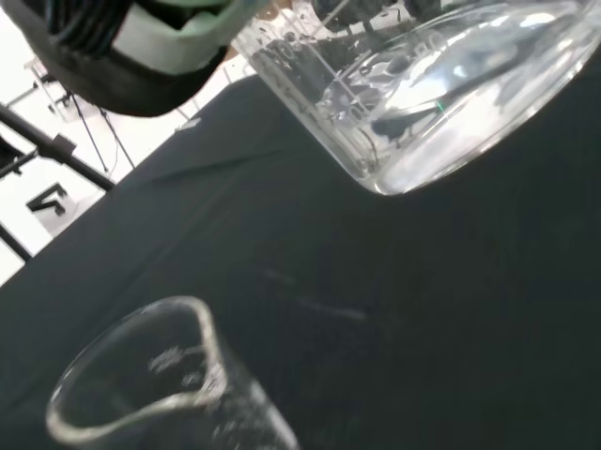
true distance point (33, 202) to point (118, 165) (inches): 15.7
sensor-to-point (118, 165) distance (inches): 102.7
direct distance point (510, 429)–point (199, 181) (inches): 18.8
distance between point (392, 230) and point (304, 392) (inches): 5.5
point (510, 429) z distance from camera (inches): 9.5
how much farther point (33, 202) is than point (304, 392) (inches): 88.4
